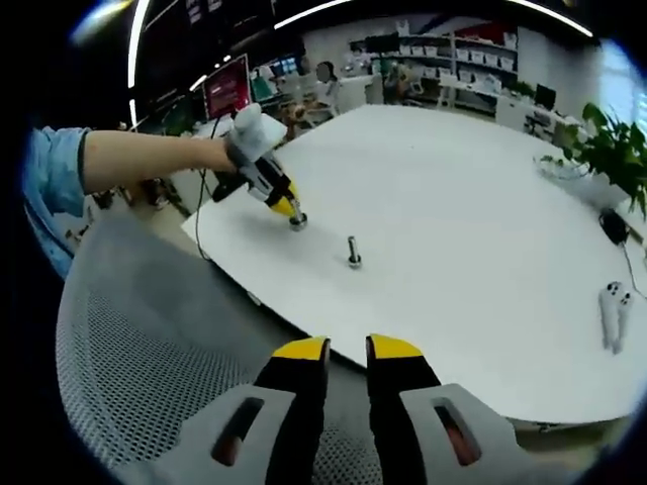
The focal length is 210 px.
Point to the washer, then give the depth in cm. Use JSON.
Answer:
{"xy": [298, 223], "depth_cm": 40.1}

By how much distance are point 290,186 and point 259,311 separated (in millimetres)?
227

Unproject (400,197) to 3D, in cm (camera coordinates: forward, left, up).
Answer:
(42.7, -13.3, 9.5)

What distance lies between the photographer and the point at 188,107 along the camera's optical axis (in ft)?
8.466

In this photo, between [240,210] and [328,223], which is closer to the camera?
[328,223]

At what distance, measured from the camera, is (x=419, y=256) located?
31.9cm

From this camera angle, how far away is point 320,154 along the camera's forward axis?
64.6cm

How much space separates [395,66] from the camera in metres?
3.014

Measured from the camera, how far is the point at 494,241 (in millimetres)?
306

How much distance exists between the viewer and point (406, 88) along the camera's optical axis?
347.5 cm

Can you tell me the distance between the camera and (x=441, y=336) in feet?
0.746

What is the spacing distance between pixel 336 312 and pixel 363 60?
4.814 m

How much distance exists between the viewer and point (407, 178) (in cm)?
47.3

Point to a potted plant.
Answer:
[608, 153]

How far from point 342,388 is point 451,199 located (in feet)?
1.306

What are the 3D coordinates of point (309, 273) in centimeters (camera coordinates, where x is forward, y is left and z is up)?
(33.4, 4.3, -4.8)

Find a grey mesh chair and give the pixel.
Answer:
(152, 343)

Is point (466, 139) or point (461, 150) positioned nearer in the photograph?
point (461, 150)

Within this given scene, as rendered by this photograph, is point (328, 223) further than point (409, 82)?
No

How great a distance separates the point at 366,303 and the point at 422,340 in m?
0.091

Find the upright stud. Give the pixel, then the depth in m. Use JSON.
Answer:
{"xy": [354, 251], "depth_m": 0.315}
